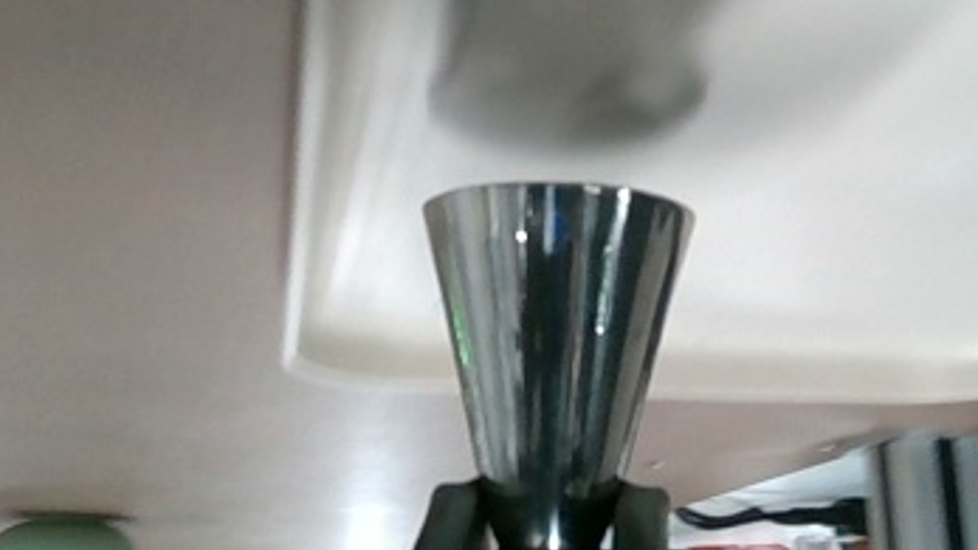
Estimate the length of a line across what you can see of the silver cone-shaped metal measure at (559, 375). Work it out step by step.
Real size ≈ 4.7 cm
Edge pixels: (559, 184), (559, 548)
Apparent size = 548 - 184 = 364 px
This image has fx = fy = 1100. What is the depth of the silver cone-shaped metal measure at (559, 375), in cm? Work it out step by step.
Distance = focal length · real size / apparent size = 1100 · 4.7 / 364 = 14.2 cm
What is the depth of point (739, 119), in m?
0.172
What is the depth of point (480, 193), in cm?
14.1
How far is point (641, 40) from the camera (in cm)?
14.7
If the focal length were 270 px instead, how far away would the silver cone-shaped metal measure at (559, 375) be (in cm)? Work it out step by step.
Distance = focal length · real size / apparent size = 270 · 4.7 / 364 = 3.5 cm
